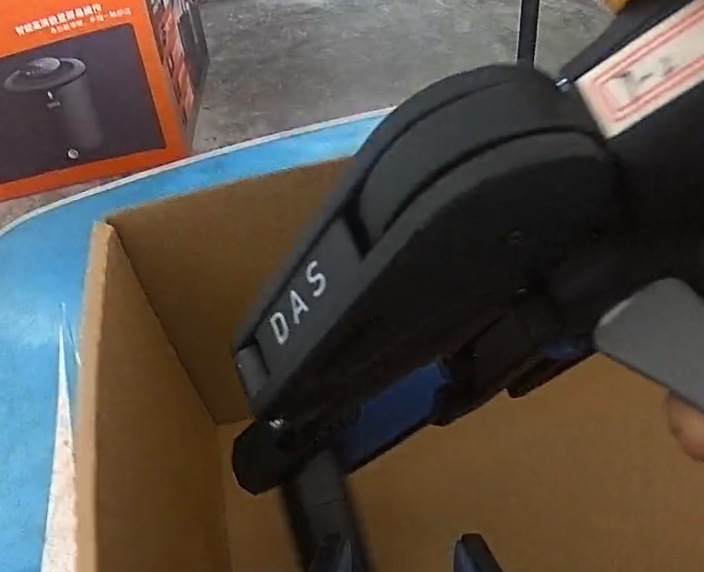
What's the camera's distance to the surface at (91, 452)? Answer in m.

Around 0.136 m.

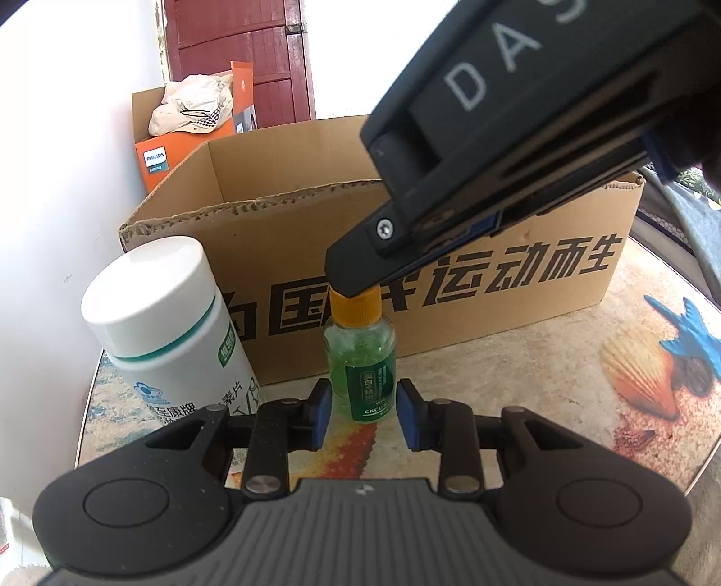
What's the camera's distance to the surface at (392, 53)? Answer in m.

Around 1.574 m.

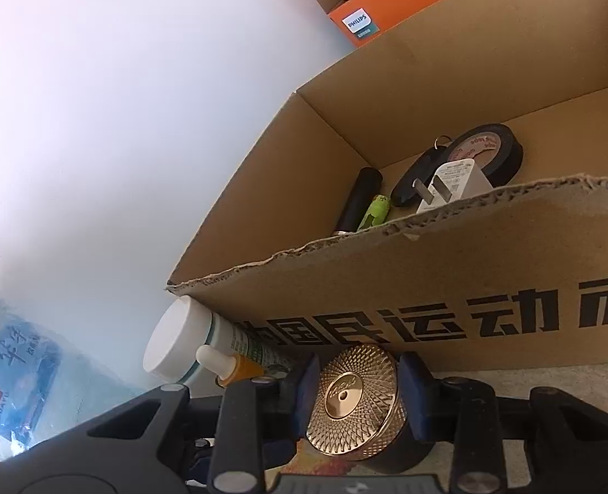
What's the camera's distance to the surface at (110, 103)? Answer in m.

Around 0.869 m.

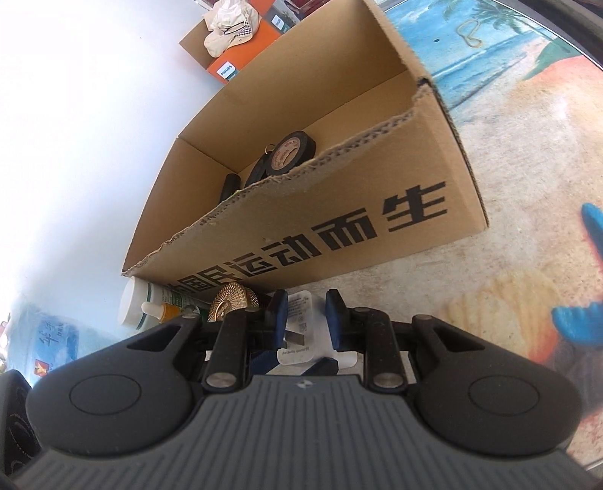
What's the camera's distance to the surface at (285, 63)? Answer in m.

Around 0.258 m.

